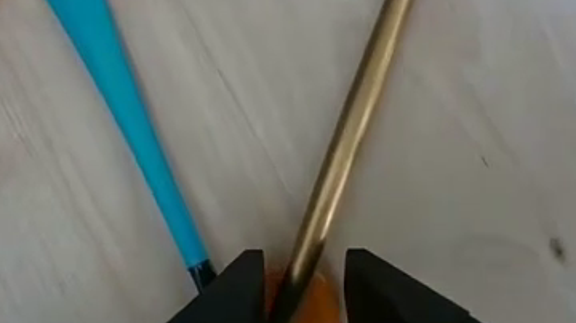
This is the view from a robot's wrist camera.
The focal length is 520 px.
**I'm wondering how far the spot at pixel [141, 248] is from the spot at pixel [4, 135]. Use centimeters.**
about 4.1 centimeters

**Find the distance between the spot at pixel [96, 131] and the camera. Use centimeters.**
about 11.6 centimeters

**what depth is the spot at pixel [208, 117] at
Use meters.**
about 0.117 meters

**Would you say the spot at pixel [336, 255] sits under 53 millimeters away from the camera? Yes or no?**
no

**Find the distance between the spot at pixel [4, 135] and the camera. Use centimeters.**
about 11.5 centimeters

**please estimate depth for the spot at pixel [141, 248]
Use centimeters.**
about 11.3 centimeters

